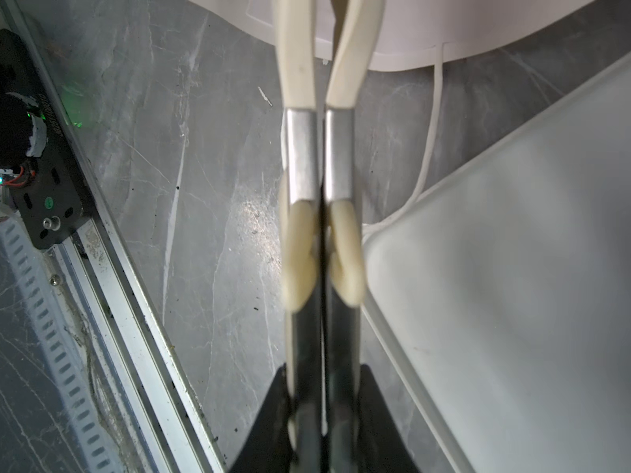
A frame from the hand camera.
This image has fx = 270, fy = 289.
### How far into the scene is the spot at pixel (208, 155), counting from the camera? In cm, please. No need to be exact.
Maybe 22 cm.

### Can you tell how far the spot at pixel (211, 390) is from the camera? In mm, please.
Approximately 225 mm.

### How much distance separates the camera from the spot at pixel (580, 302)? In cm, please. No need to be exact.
Maybe 15 cm.

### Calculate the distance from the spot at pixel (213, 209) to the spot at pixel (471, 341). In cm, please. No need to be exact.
About 21 cm.

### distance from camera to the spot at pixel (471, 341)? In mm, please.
170 mm from the camera.

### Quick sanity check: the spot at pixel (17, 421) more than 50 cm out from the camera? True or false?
false

